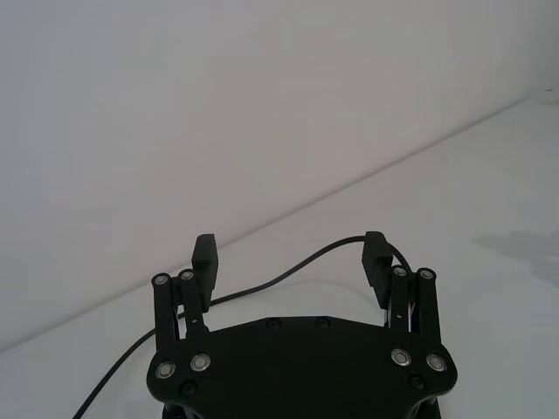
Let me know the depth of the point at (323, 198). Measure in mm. 527 mm
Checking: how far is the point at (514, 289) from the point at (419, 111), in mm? 337 mm
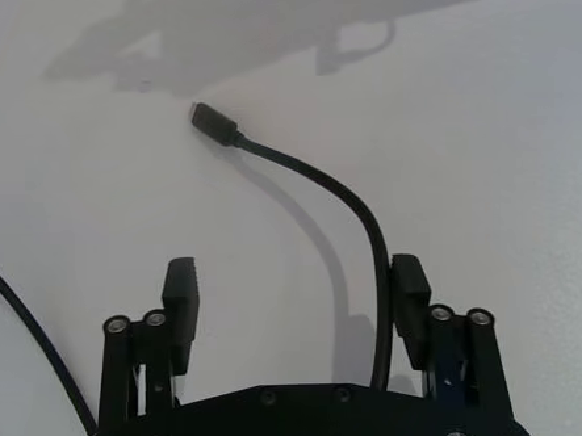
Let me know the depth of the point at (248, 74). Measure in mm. 289 mm
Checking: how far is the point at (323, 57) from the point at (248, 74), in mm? 43 mm
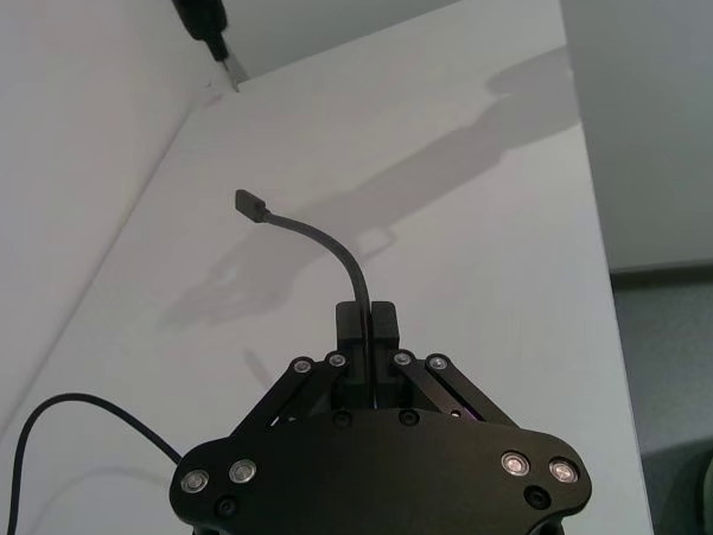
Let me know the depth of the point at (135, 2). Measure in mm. 713 mm
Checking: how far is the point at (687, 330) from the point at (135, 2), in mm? 1302 mm
